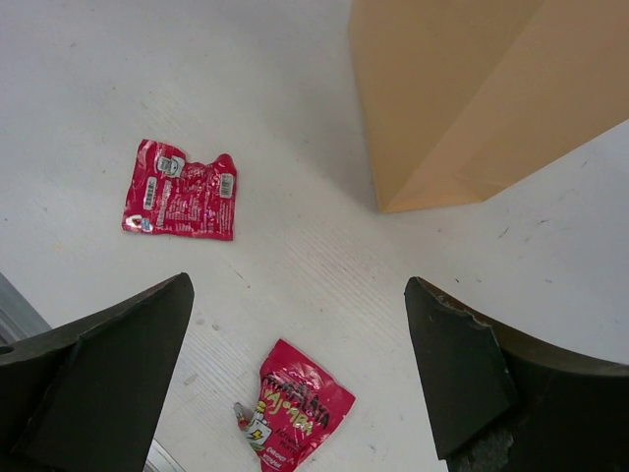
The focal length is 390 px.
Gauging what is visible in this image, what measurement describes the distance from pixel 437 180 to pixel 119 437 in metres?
0.266

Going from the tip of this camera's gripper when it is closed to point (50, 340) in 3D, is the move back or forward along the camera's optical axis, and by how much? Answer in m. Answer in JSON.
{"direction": "back", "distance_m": 0.066}

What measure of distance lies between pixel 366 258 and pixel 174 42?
30.2 cm

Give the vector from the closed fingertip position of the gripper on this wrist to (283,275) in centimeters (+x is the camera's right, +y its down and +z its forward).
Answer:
(-2.4, 1.6, 22.0)

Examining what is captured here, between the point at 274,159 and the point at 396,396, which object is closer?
the point at 396,396

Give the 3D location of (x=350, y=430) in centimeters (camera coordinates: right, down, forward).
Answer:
(3.2, 17.2, 34.9)

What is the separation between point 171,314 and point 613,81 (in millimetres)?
224

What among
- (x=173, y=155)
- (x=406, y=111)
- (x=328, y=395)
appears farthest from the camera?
(x=173, y=155)

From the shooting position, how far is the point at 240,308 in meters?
0.363

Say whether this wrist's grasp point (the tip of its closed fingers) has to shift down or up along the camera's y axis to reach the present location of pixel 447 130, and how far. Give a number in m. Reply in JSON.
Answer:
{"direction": "up", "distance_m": 0.078}

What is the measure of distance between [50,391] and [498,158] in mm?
280

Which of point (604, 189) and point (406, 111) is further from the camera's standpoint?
point (604, 189)

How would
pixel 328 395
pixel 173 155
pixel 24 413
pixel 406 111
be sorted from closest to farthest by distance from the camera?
pixel 24 413, pixel 406 111, pixel 328 395, pixel 173 155

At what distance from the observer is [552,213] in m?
0.388

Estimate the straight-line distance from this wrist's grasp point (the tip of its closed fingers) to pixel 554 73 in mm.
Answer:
149

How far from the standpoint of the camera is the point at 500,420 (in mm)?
75

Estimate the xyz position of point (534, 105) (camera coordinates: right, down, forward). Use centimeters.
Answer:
(11.4, -7.1, 19.8)

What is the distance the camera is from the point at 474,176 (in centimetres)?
30.2

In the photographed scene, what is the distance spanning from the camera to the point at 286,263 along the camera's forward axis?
0.371 m

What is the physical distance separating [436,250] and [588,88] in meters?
0.209

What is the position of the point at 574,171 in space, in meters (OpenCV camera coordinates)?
(0.270, -0.073, 0.396)

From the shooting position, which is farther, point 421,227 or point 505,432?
point 421,227

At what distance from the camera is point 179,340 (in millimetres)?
136

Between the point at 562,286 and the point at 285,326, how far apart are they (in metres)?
0.275

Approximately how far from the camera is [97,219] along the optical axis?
1.221ft

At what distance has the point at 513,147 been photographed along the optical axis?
0.819ft

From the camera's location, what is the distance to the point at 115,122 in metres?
0.388
